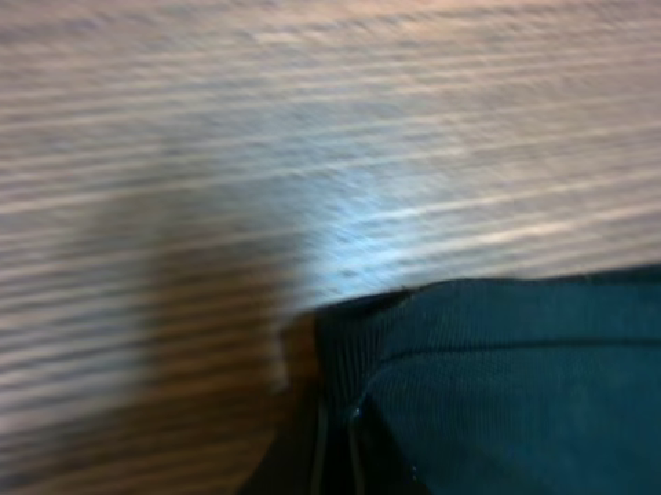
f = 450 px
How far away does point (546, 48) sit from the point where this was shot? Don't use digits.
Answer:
Twelve centimetres
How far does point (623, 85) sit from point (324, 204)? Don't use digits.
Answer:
Nine centimetres
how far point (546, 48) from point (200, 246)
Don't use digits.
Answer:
Eleven centimetres
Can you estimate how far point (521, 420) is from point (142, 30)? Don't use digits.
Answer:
Thirteen centimetres
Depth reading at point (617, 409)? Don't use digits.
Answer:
Eleven centimetres
